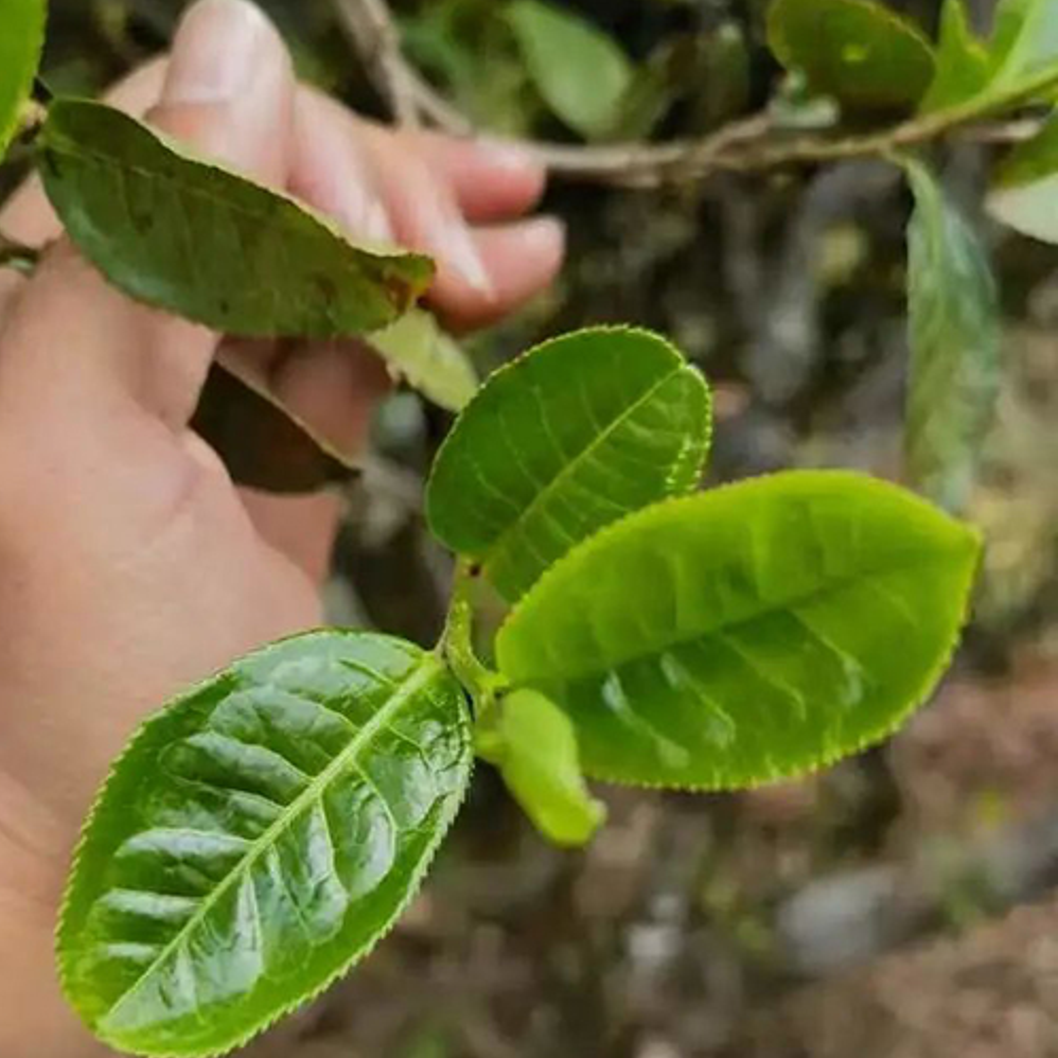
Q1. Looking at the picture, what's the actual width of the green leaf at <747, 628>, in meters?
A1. Roughly 0.04 meters.

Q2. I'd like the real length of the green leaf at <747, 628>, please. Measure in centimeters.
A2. Somewhere around 6 centimeters.

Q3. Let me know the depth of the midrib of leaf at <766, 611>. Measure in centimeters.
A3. It's 39 centimeters away.

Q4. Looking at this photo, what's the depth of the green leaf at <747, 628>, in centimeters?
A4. 39 centimeters from the camera.

